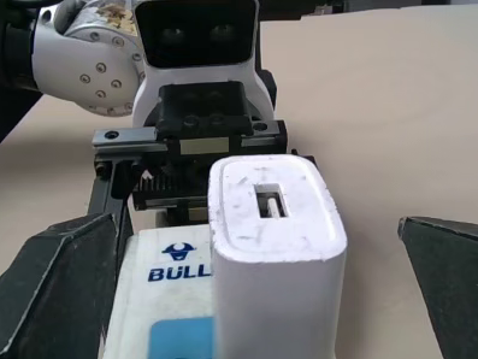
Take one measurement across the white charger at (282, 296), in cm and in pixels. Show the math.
True span ≈ 2.1 cm
Edge pixels: (213, 299), (341, 294)
Apparent span = √((341 − 213)² + (299 − 294)²) = 128 px
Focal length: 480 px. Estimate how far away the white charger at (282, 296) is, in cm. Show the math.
Distance = focal length × true span / apparent span = 480 × 2.1 / 128 = 7.9 cm
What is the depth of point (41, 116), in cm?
37.8
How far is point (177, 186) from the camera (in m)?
0.190
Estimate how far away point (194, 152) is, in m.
0.183
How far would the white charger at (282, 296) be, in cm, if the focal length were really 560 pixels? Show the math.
Distance = focal length × true span / apparent span = 560 × 2.1 / 128 = 9.2 cm
